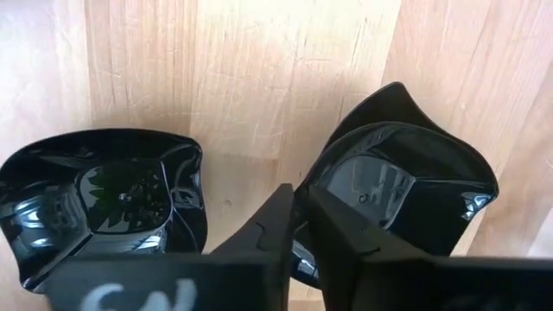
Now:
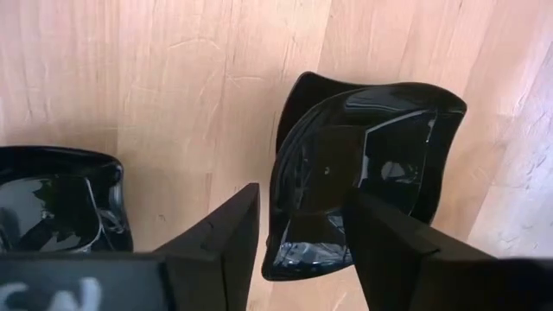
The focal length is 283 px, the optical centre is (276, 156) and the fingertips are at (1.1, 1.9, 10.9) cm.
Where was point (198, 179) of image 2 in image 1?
[264, 165]
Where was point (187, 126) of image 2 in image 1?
[256, 112]
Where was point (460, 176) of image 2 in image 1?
[536, 163]
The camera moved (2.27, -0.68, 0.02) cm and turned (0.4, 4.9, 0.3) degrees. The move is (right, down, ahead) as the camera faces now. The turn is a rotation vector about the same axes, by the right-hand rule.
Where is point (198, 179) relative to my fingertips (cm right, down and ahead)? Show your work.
Match in image 1: (264, 165)
Lens distortion: small
Corrected for the turn = (264, 165) rotated by (-0.4, -4.9, -0.3) degrees = (240, 167)
Disparity in x = 240 − 198 = 42 px
Pixels from centre = 240 − 276 = -36 px
Depth = (focal length × move right − pixels from centre × move ahead) ÷ disparity = (283 × 2.27 − (-36) × 0.02) ÷ 42 = (642.41 − (-0.72)) ÷ 42 = 643.13 ÷ 42 = 15.3 cm
Right of the camera = (x − centre x) × depth ÷ focal length = (198 − 276) × 15.3 ÷ 283 = -4.2 cm
Down from the camera = (y − centre y) × depth ÷ focal length = (179 − 156) × 15.3 ÷ 283 = 1.2 cm
Offset = (right, down, depth) − fingertips = (-4.2, 1.2, 15.3) − (1.1, 1.9, 10.9) = (-5.3, -0.7, 4.4) cm
Between the fingers? no
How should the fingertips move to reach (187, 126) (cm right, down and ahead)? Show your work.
Match in image 1: (256, 112)
Lens distortion: small
Corrected for the turn = (256, 112) rotated by (-0.4, -4.9, -0.3) degrees = (231, 114)
Disparity in x = 231 − 187 = 44 px
Pixels from centre = 231 − 276 = -45 px
Depth = (focal length × move right − pixels from centre × move ahead) ÷ disparity = (283 × 2.27 − (-45) × 0.02) ÷ 44 = (642.41 − (-0.9)) ÷ 44 = 643.31 ÷ 44 = 14.6 cm
Right of the camera = (x − centre x) × depth ÷ focal length = (187 − 276) × 14.6 ÷ 283 = -4.6 cm
Down from the camera = (y − centre y) × depth ÷ focal length = (126 − 156) × 14.6 ÷ 283 = -1.5 cm
Offset = (right, down, depth) − fingertips = (-4.6, -1.5, 14.6) − (1.1, 1.9, 10.9) = (-5.7, -3.4, 3.7) cm
Between the fingers? no
